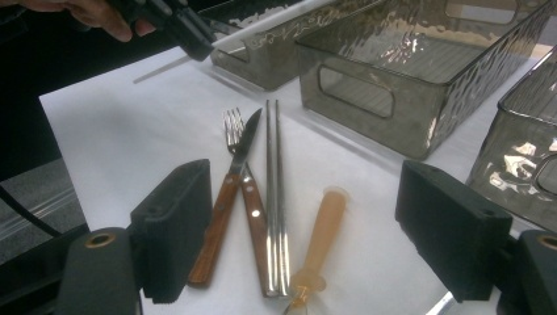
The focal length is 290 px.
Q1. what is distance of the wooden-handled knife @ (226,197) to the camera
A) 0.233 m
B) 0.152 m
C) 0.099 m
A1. A

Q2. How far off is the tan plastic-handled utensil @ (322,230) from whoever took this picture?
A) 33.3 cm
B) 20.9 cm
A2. B

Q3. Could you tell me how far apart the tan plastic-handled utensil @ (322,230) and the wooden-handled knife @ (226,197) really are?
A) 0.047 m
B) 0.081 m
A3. B

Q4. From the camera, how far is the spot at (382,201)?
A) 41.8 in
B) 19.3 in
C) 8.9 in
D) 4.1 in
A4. C

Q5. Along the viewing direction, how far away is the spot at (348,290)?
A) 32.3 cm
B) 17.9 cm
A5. B

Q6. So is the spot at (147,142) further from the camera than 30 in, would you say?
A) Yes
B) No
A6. B

